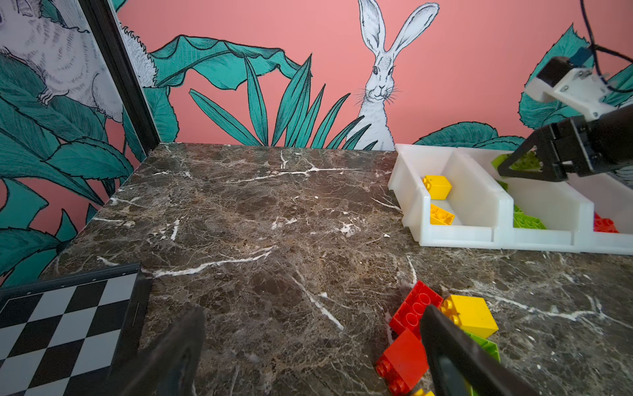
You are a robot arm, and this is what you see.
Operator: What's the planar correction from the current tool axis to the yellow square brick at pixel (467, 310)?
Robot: Move 17.1 cm to the right and 13.0 cm down.
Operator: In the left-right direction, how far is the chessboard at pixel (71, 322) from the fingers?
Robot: 21.9 cm to the left, more or less.
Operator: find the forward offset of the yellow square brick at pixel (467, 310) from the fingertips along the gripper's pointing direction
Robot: Looks like 10.0 cm.
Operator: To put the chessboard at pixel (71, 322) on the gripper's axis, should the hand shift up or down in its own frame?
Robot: In the end effector's frame, the vertical direction toward the chessboard at pixel (71, 322) is down.
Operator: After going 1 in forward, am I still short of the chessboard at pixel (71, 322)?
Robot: Yes
